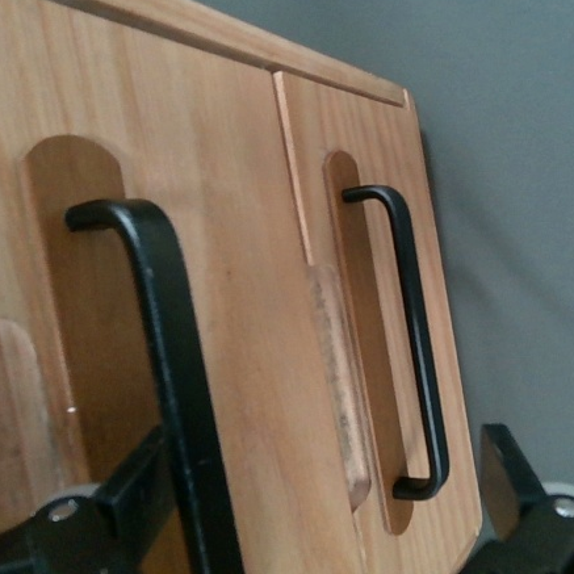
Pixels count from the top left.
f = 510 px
How far apart sideways are the gripper tips and the black handle located at (418,489), and in what direction in cm? Round it. Right: 4 cm.
How far does the arm still need to advance before the fingertips are even with the black handle located at (418,489) in cm? Round it. ~10 cm.
